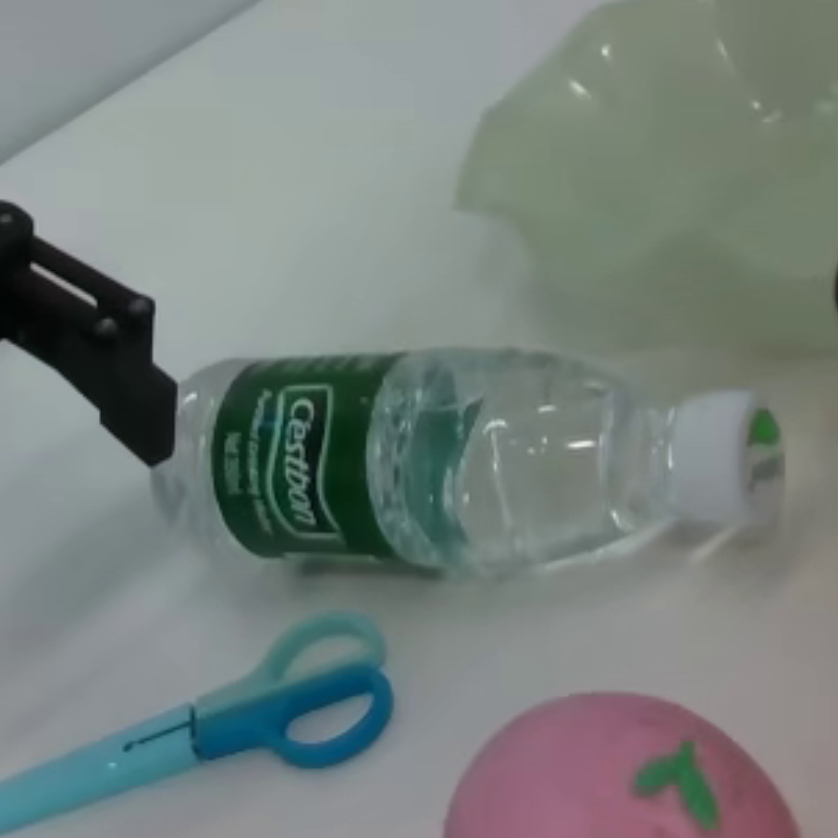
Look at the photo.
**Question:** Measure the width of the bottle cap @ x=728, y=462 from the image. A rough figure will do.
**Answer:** 27 mm

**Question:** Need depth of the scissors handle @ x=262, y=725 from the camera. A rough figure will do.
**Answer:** 442 mm

